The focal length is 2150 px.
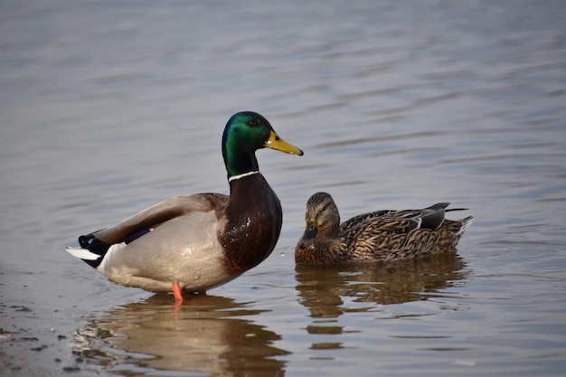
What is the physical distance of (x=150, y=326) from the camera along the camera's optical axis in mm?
12820

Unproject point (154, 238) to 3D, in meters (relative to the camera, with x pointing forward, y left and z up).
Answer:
(13.62, 0.82, -0.31)

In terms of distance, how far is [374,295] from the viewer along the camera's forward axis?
13836 millimetres

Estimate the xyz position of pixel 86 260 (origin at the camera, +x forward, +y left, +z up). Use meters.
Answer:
(14.34, 1.31, -0.48)

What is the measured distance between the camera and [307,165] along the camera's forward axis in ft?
66.8

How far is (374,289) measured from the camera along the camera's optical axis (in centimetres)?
1423

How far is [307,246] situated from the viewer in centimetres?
1558

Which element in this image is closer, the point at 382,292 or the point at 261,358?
the point at 261,358

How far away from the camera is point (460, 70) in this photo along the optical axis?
2694cm

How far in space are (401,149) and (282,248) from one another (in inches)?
178

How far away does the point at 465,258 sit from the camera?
1567 centimetres

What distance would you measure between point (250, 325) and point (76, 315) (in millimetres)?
1260

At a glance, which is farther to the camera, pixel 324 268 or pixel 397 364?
pixel 324 268

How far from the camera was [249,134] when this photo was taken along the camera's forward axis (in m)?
14.0

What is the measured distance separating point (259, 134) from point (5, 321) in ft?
7.83

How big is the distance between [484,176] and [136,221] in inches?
229

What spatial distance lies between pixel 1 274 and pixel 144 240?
1701mm

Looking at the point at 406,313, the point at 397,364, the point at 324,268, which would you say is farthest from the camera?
the point at 324,268

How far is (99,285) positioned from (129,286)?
779 mm

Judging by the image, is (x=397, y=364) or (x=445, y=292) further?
(x=445, y=292)

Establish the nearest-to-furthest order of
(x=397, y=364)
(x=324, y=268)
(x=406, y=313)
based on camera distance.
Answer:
(x=397, y=364) < (x=406, y=313) < (x=324, y=268)

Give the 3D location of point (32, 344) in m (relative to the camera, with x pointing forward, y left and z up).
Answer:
(11.51, 1.34, -0.84)

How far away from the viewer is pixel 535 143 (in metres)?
20.5
